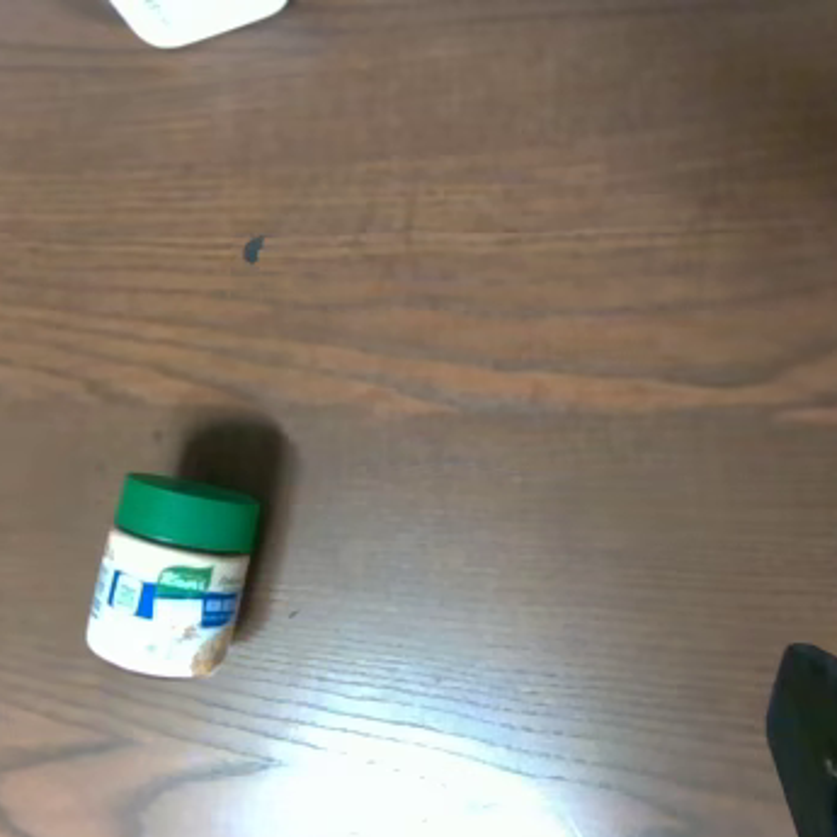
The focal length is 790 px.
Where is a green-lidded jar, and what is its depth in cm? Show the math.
Position in the image: (185, 522)
Edges: (148, 672), (195, 484)
Size in the image = √((195 - 148)² + (672 - 484)²) = 194 px
True size ≈ 8.7 cm
Distance = focal length · true size / size in the image = 790 · 8.7 / 194 = 35.4 cm
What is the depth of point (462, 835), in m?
0.367
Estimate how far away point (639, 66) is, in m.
0.369
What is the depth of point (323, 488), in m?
0.398
